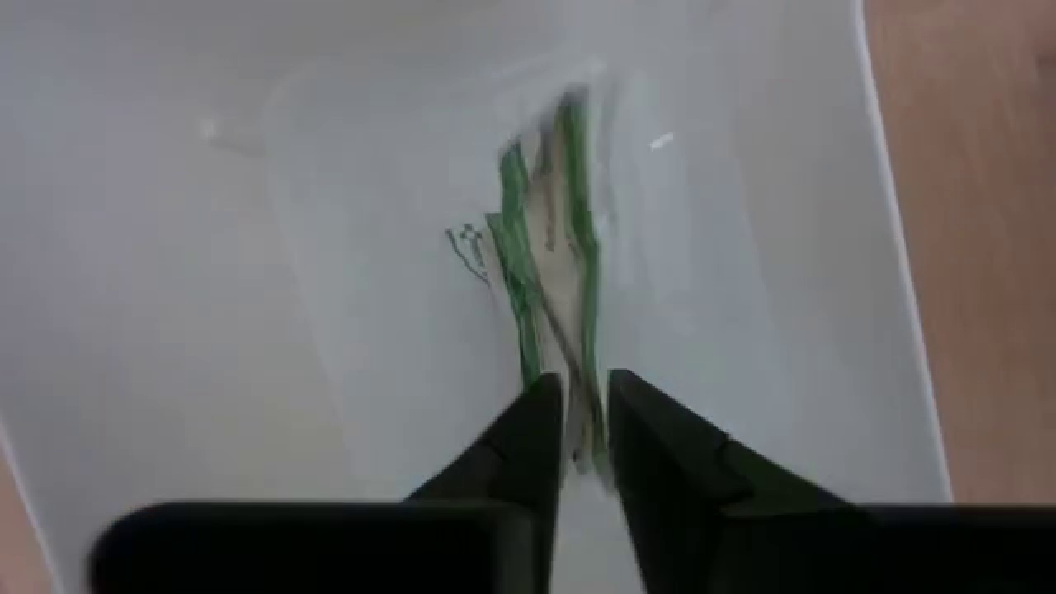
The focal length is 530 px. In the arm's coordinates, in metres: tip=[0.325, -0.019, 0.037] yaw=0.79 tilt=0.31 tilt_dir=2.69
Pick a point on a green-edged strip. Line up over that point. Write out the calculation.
Green-edged strip: at (555, 273)
Where the gripper would land: (584, 360)
Error right in the image ~ -0.008 m
Error up in the image ~ 0.023 m
Image right, in the arm's axes = (cos(yaw), sin(yaw)) = (cos(0.79), sin(0.79)) = (0.704, 0.710)
Image up, in the arm's axes = (-sin(yaw), cos(yaw)) = (-0.710, 0.704)
Move = error right * image right + error up * image up = -0.008 * (0.704, 0.710) + 0.023 * (-0.710, 0.704) = (-0.022, 0.011) m
New position = tip + move = (0.325, -0.019) + (-0.022, 0.011) = (0.303, -0.008) m
Distance to move = sqrt((-0.022)**2 + 0.011**2) = 0.025 m
Lined up already (within 0.02 m)? 0.025 >= 0.02, so no
